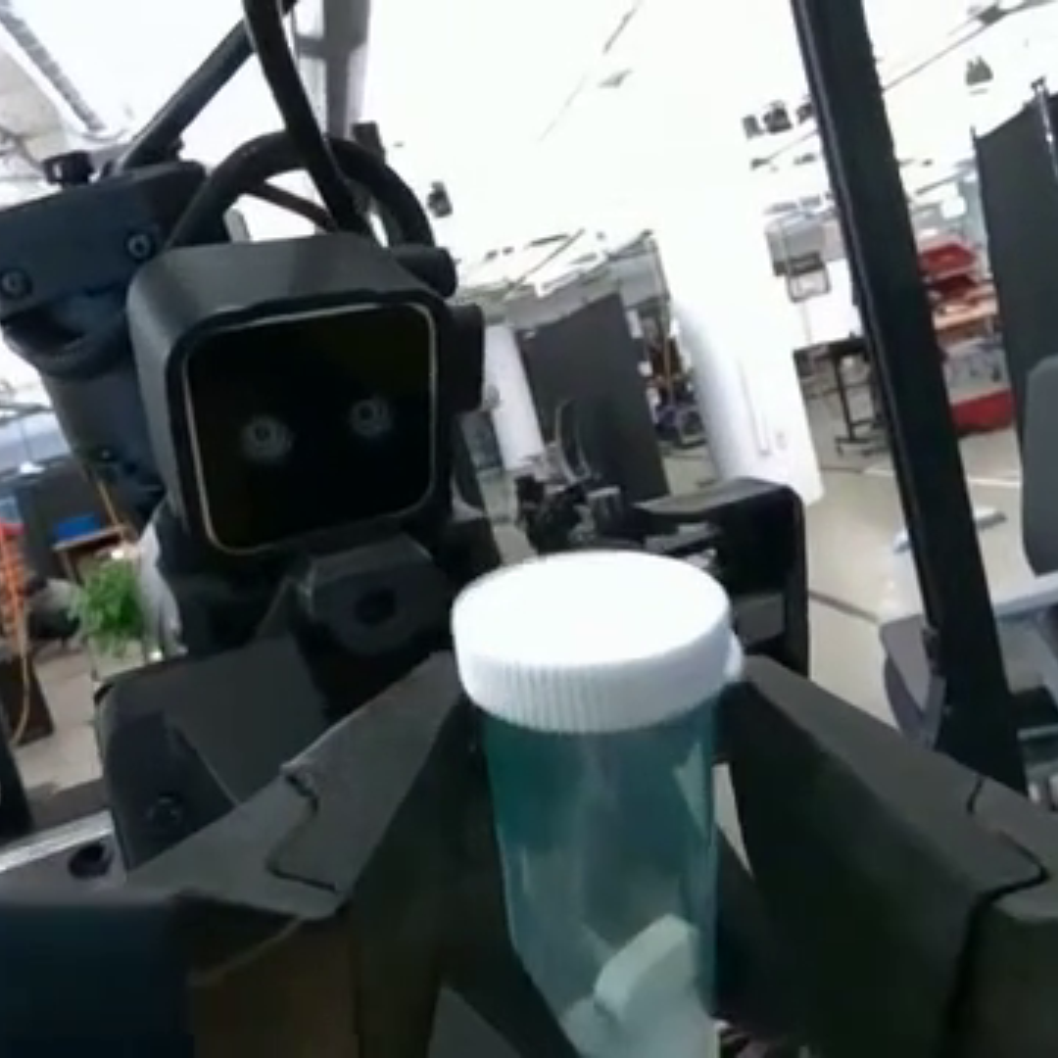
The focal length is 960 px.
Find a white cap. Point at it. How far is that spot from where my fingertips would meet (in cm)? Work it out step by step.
Where the fingertips would meet: at (617, 703), depth ≈ 11.0 cm
White cap: at (592, 633), depth ≈ 9.3 cm
Forward = object depth - fingertip depth = 9.3 - 11.0 = -1.7 cm
Right of the fingertips ≈ -0.4 cm
Down from the fingertips ≈ -1.0 cm
Total distance = sqrt(forward^2 + right^2 + down^2) = sqrt((-1.7)^2 + (-0.4)^2 + (-1.0)^2) = 2.0 cm
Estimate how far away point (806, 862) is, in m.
0.084
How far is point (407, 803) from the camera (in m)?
0.070
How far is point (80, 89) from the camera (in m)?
3.888
